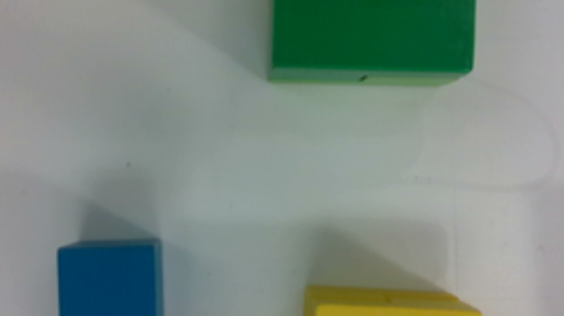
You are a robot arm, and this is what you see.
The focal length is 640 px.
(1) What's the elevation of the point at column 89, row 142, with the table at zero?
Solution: 0.0 cm
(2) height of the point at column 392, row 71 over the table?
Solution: 2.7 cm
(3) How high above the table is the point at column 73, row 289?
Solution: 2.9 cm
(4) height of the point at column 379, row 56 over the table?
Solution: 2.9 cm
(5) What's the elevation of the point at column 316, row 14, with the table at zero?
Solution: 2.9 cm
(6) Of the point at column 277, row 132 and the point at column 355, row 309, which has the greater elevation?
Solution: The point at column 355, row 309
